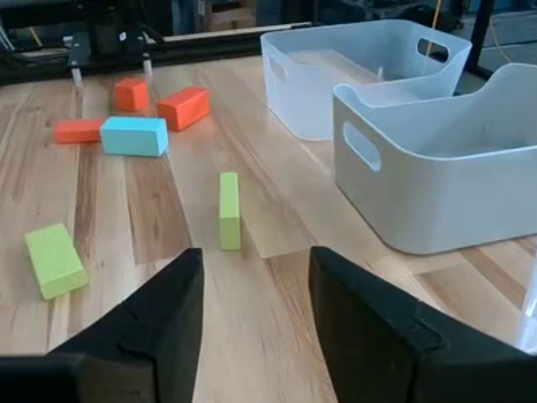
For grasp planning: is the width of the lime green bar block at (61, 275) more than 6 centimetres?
No.

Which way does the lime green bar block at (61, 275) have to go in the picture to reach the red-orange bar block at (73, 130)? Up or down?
Up.

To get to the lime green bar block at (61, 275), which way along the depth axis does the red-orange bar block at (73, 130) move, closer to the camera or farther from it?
Closer.

